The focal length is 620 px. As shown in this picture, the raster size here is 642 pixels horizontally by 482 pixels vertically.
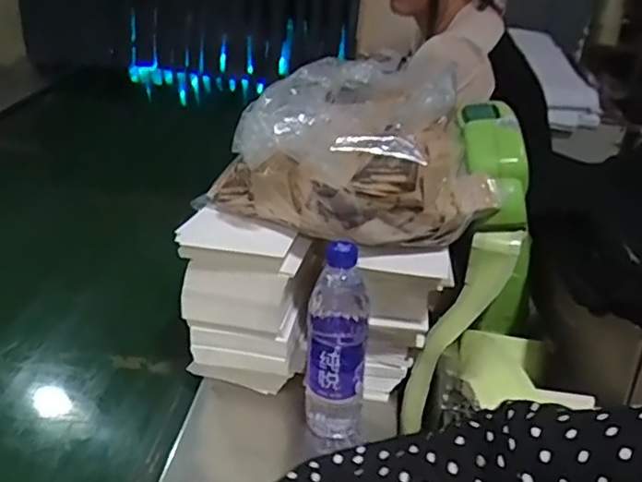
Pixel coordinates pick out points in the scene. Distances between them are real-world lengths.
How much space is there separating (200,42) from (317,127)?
1.333 m

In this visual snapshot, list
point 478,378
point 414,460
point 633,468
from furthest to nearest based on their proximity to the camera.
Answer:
point 478,378, point 414,460, point 633,468

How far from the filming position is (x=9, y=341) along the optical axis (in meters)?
0.855

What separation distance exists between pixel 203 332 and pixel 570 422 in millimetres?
468

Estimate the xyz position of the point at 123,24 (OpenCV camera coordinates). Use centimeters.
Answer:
(-60.1, -65.7, 187.1)

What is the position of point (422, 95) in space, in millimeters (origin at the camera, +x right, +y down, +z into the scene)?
(114, -163, 690)

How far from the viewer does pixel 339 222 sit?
610 millimetres

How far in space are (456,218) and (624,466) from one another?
394 mm

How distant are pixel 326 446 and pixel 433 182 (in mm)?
311

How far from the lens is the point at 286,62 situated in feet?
6.761

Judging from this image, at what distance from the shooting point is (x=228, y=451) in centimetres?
75.0

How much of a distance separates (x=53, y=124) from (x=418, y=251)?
6.029ft

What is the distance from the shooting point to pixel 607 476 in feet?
0.888

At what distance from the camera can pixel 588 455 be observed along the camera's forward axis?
28.4 centimetres

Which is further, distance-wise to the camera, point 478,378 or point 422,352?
point 422,352

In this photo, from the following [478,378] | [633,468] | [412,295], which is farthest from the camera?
[412,295]

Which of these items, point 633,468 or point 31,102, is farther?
point 31,102

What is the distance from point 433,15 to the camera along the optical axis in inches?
45.76

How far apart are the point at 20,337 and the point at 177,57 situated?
1.214 meters

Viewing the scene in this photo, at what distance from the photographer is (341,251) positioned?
59.3 centimetres

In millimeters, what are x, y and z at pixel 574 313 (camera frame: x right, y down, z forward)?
(255, 73, 620)

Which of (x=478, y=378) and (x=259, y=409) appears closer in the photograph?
(x=478, y=378)

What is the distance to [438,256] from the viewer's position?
65.1 centimetres
